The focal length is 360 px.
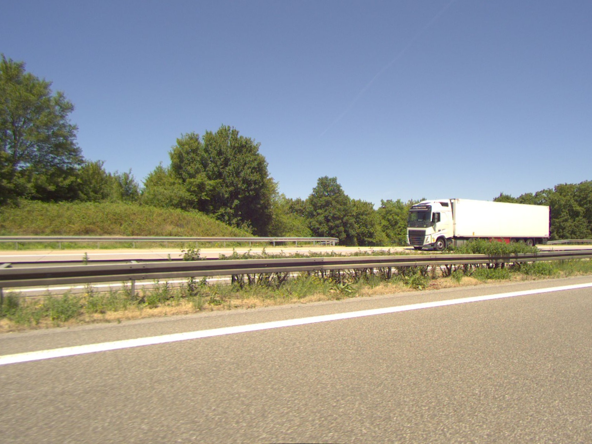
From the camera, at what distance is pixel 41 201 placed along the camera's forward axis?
88.5 feet

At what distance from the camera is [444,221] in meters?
27.8

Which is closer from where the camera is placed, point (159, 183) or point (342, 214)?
point (159, 183)

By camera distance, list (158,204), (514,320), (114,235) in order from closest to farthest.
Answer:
(514,320) < (114,235) < (158,204)

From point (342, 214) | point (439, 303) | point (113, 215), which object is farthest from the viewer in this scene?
point (342, 214)

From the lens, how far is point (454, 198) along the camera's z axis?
28.7 meters

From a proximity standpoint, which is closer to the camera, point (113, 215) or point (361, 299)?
point (361, 299)

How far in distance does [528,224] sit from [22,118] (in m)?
43.7

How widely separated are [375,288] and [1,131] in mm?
30077

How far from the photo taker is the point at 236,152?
3985cm

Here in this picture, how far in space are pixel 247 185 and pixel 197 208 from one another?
18.0 feet

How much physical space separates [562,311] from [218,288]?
21.0 feet

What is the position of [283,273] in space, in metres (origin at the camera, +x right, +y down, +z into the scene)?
(-0.31, 1.24, 9.21)

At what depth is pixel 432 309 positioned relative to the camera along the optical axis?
647 cm

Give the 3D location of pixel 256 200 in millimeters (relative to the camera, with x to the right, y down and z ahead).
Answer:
(-4153, -2191, 39131)

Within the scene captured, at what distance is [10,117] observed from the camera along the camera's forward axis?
91.2 feet

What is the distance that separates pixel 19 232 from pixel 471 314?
2762cm

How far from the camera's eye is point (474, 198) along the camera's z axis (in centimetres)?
2943

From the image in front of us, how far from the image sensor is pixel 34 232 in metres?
24.6

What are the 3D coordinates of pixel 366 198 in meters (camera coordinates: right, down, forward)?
(14.86, -4.77, 76.68)

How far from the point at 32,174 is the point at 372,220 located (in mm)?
59025

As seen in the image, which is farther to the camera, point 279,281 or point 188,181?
point 188,181

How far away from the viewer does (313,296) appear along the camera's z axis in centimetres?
768
